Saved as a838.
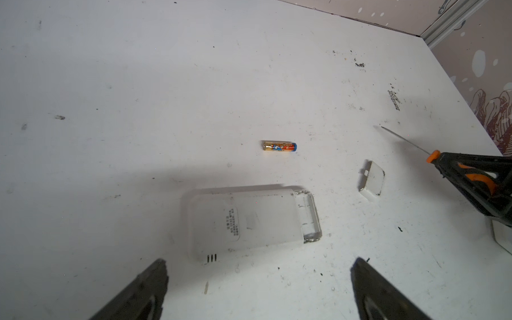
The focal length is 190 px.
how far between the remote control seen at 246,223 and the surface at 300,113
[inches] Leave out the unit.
6.6

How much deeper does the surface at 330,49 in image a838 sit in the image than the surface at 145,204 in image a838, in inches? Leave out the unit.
7.7

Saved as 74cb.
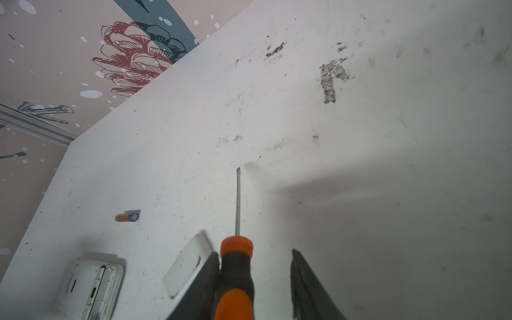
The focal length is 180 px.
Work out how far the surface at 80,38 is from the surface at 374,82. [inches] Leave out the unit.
22.4

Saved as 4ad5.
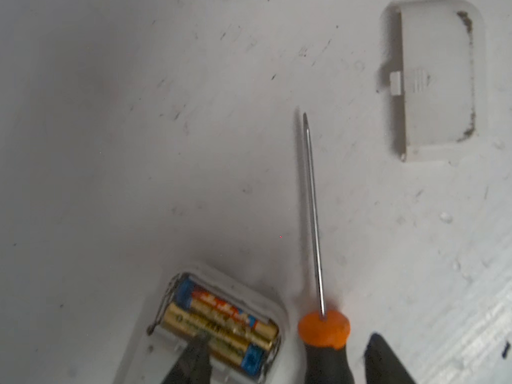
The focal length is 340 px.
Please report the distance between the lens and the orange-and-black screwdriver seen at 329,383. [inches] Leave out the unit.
5.0

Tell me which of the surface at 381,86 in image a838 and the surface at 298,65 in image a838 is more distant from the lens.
surface at 381,86 in image a838

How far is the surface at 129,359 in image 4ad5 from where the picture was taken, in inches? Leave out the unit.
6.6

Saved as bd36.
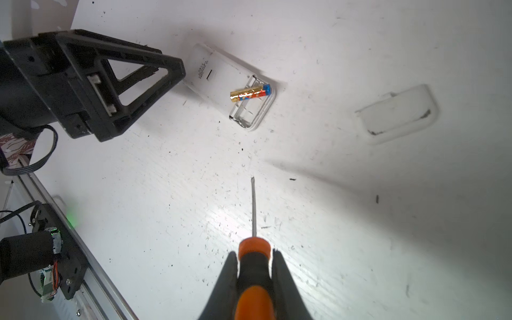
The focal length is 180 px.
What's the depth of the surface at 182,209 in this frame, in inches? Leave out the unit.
9.3

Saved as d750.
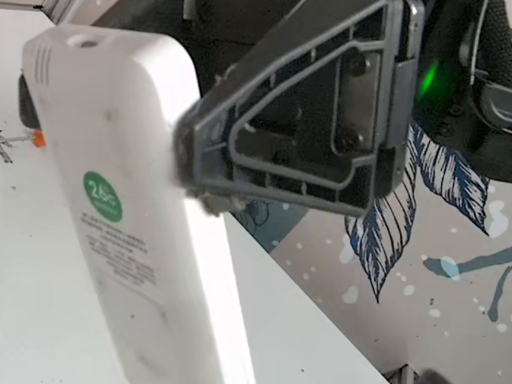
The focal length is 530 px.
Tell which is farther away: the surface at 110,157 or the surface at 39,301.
surface at 39,301

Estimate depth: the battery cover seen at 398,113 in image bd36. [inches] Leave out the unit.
5.6

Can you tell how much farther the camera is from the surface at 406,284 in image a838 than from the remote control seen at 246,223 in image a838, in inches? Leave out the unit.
1.9

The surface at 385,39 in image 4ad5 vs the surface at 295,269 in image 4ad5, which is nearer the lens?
surface at 385,39 in image 4ad5

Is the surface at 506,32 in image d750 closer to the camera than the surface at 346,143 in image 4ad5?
No.

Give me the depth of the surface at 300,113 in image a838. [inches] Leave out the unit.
10.7

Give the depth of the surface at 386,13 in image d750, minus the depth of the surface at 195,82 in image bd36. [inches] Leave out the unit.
-2.7

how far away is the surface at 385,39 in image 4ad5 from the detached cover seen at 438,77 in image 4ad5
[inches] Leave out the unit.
1.0

